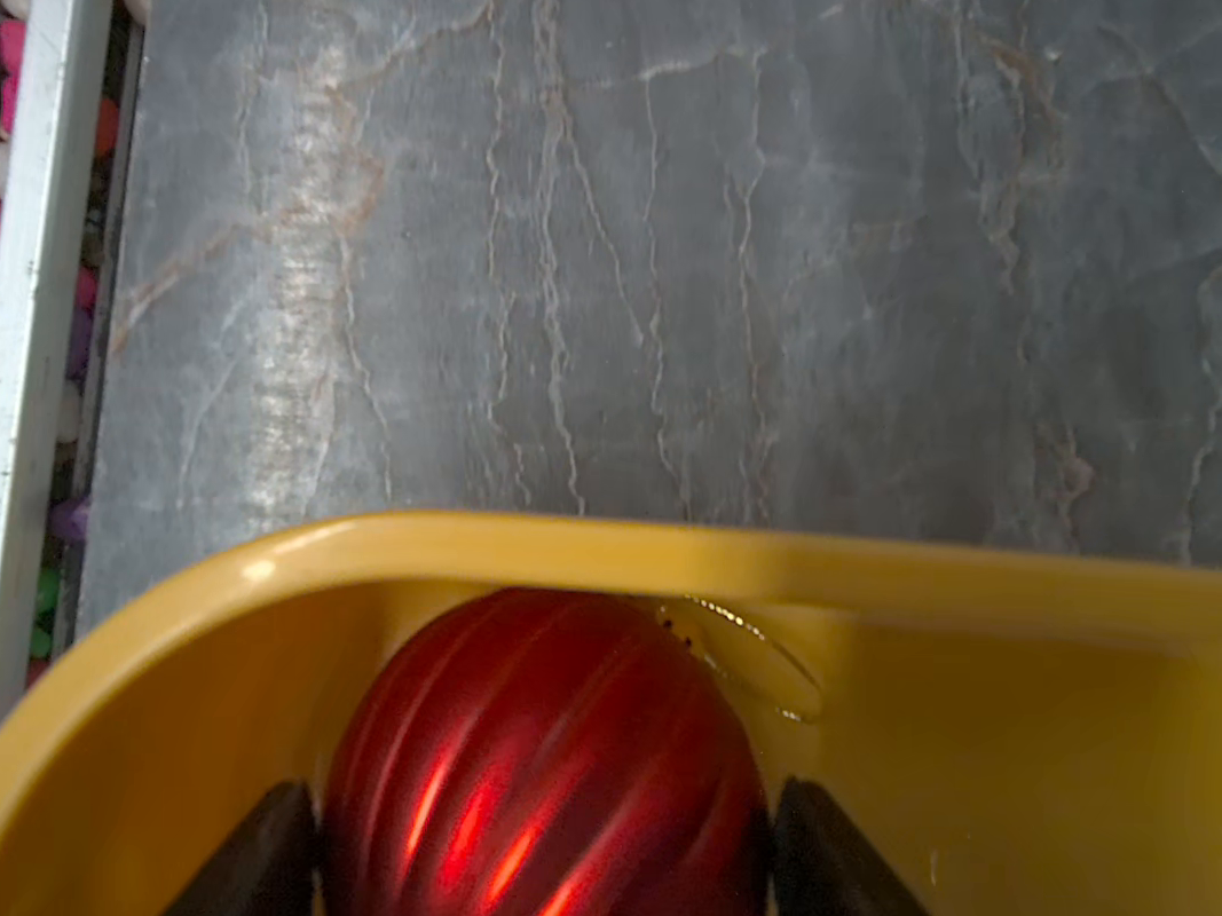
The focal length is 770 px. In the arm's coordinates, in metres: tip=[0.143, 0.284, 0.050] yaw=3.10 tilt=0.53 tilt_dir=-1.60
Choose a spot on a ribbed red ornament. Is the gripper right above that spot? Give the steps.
Ribbed red ornament: pixel (542, 794)
Going straight down, the gripper lands at: (541, 834)
Offset right in the picture ≈ 0.001 m
Offset up in the picture ≈ 0.011 m
Picture right, in the arm's axes = (cos(yaw), sin(yaw)) = (cos(3.10), sin(3.10)) = (-0.999, 0.042)
Picture up, in the arm's axes = (-sin(yaw), cos(yaw)) = (-0.042, -0.999)
Move = offset right · picture right + offset up · picture up = 0.001 · (-0.999, 0.042) + 0.011 · (-0.042, -0.999) = (-0.001, -0.011) m
Target = tip + move = (0.143, 0.284) + (-0.001, -0.011) = (0.142, 0.273) m
Distance to move = √((-0.001)² + (-0.011)²) = 0.011 m
Lined up (within 0.02 m)? 0.011 < 0.02, so yes
